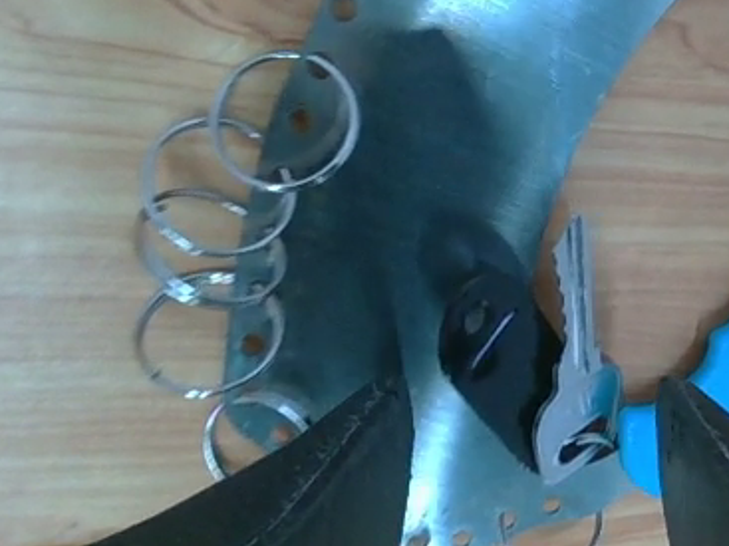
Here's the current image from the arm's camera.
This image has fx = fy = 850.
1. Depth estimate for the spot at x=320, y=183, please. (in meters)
Around 0.146 meters.
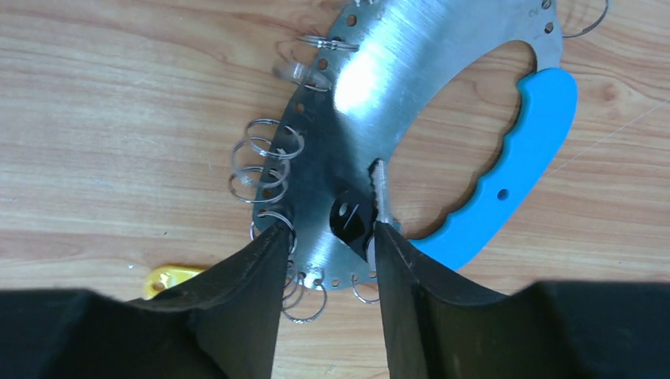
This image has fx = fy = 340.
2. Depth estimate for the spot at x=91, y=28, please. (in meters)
Around 0.112 meters.
